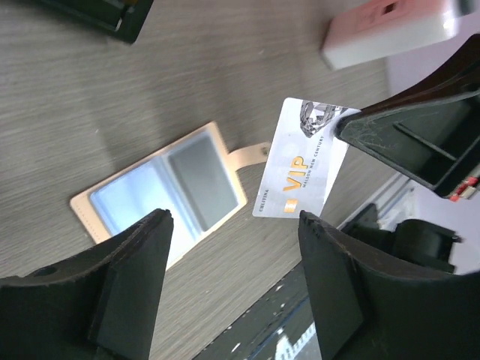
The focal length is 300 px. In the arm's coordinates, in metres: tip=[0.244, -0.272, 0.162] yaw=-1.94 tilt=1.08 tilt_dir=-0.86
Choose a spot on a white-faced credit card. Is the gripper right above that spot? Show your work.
White-faced credit card: pixel (305, 157)
Where the gripper would land: (127, 204)
Error right in the picture: about 0.062 m
Error up in the picture: about 0.035 m
Picture right, in the arm's axes = (cos(yaw), sin(yaw)) = (cos(-1.94), sin(-1.94)) = (-0.361, -0.933)
Picture up, in the arm's axes = (-sin(yaw), cos(yaw)) = (0.933, -0.361)
Move = error right * picture right + error up * picture up = 0.062 * (-0.361, -0.933) + 0.035 * (0.933, -0.361) = (0.010, -0.070) m
New position = tip + move = (0.244, -0.272) + (0.010, -0.070) = (0.254, -0.342) m
Length of the move = sqrt(0.010^2 + (-0.070)^2) = 0.071 m
Lined up (within 0.02 m)? 0.071 >= 0.02, so no
